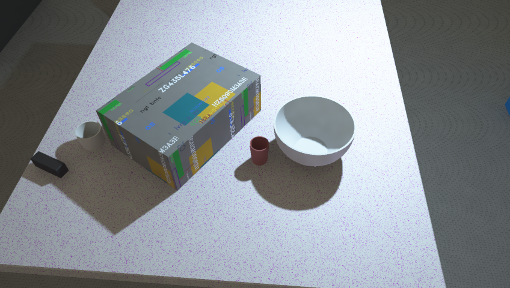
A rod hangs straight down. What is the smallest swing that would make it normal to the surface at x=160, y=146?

0 deg.

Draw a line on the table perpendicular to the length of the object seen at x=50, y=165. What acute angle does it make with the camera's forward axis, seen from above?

26 deg.

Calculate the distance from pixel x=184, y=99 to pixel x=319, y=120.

262 millimeters.

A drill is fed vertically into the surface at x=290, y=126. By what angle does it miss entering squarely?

52 deg.

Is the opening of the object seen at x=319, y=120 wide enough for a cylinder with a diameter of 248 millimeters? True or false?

False.

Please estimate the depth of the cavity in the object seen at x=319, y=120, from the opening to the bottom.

72 millimeters.

